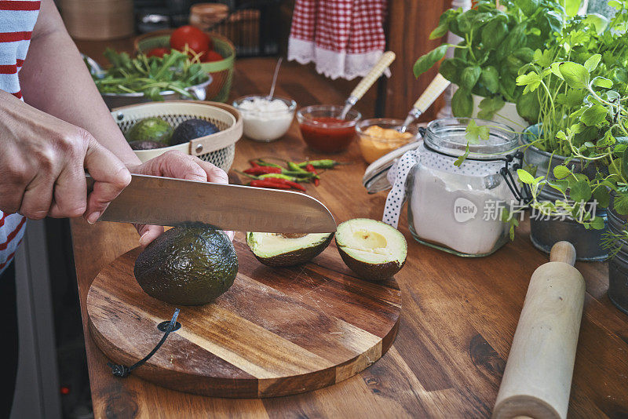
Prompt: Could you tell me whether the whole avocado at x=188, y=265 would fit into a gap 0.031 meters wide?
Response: no

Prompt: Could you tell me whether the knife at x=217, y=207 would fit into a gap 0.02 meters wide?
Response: no

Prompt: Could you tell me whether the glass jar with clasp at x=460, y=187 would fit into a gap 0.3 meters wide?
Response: yes

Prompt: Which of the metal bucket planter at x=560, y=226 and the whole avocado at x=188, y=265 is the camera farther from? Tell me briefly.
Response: The metal bucket planter, by depth.

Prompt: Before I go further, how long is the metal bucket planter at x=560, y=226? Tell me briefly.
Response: Probably 0.150 meters.

